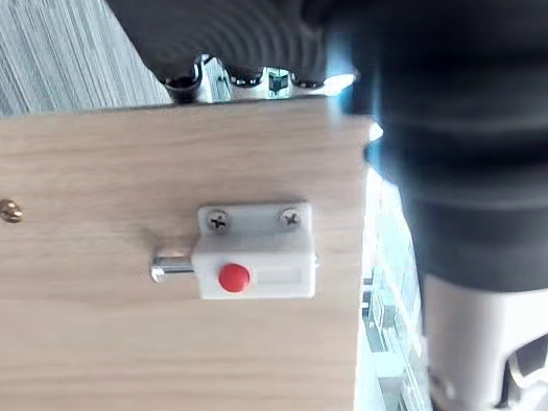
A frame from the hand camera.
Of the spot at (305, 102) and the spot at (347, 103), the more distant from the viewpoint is the spot at (305, 102).
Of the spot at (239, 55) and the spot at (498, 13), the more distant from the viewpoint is the spot at (239, 55).
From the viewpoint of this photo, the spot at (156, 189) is 4 inches away.
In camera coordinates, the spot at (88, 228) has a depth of 5 inches.
